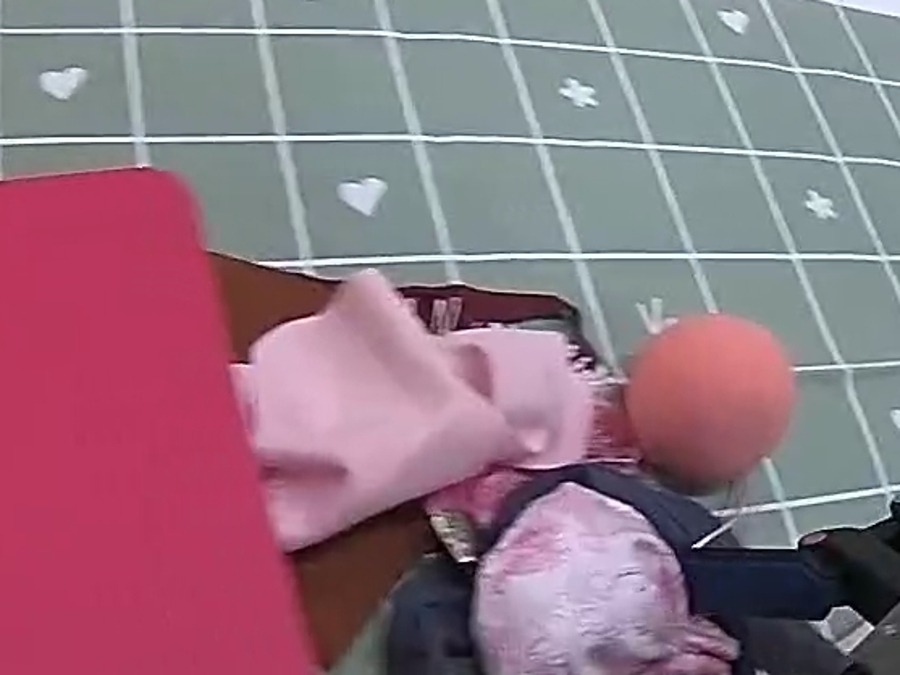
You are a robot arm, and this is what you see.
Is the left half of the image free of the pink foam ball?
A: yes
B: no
A
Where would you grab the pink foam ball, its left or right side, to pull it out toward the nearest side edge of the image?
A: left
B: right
B
